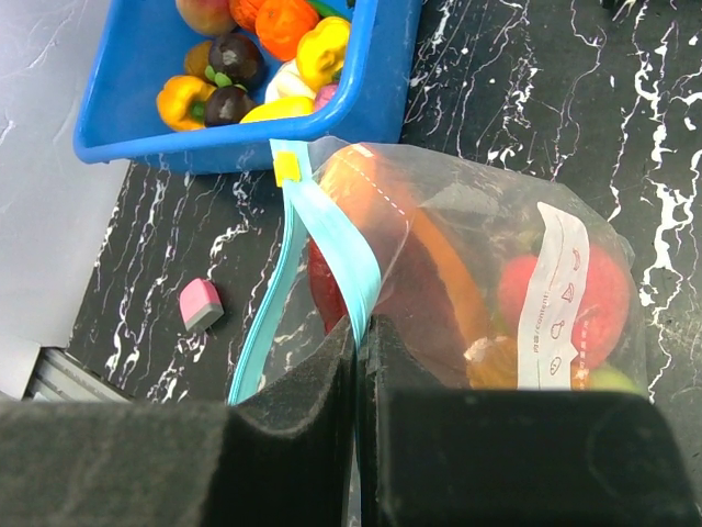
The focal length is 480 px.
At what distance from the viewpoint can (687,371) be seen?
29.1cm

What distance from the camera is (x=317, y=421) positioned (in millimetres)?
73

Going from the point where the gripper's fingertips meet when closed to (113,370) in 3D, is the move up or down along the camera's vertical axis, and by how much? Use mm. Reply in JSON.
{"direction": "down", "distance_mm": 120}

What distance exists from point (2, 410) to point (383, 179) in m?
0.153

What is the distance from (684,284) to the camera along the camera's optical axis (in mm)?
304

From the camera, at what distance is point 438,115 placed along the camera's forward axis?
1.464ft

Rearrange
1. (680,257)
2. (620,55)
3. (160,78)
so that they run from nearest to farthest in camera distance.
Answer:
(680,257)
(620,55)
(160,78)

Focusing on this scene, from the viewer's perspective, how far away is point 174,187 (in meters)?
0.653

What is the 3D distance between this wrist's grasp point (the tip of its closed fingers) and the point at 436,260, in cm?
3.8

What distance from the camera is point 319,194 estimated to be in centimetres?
16.8

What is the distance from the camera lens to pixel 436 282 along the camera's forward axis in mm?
168

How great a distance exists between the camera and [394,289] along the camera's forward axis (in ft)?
0.516

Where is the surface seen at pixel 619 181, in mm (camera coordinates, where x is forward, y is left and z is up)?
(342, -202, 62)

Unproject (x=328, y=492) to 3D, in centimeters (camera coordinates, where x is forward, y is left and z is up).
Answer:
(8.2, 0.4, -4.0)

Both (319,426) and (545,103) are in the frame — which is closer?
(319,426)

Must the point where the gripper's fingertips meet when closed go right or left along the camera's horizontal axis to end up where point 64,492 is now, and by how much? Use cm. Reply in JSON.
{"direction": "left", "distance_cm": 2.2}

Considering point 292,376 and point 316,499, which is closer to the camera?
point 316,499

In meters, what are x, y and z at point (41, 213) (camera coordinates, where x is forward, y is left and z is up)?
(0.685, 0.425, 0.069)

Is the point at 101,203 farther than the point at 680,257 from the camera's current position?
Yes

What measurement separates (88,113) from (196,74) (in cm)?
13.5

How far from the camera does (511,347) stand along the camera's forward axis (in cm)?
18.4

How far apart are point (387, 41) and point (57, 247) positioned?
1.879ft

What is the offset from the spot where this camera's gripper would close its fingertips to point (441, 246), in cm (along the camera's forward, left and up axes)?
(2.1, -2.9, 2.5)

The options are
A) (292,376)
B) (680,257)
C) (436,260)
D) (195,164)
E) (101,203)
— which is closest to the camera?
(292,376)

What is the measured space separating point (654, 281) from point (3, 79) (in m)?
0.752

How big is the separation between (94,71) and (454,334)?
579 millimetres

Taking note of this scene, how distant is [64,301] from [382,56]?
608 millimetres
